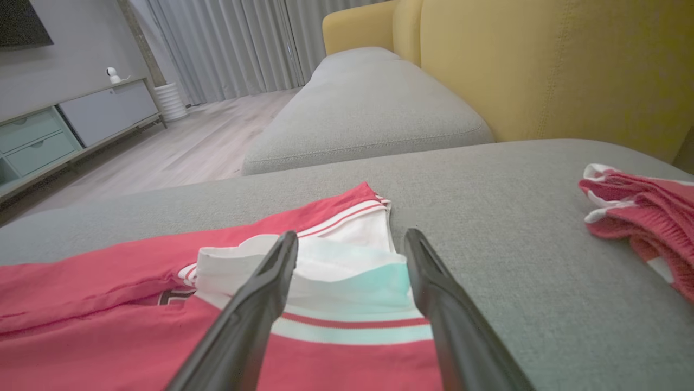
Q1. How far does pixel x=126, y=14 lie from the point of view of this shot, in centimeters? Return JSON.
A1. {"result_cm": 241.3}

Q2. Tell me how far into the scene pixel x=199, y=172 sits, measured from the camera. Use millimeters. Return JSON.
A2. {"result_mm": 1497}

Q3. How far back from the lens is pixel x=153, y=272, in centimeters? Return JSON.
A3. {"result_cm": 20.2}

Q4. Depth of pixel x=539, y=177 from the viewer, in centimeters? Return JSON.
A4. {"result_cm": 27.0}

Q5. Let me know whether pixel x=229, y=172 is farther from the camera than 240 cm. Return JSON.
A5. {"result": false}

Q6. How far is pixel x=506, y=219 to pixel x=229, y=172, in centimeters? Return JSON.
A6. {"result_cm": 144.3}

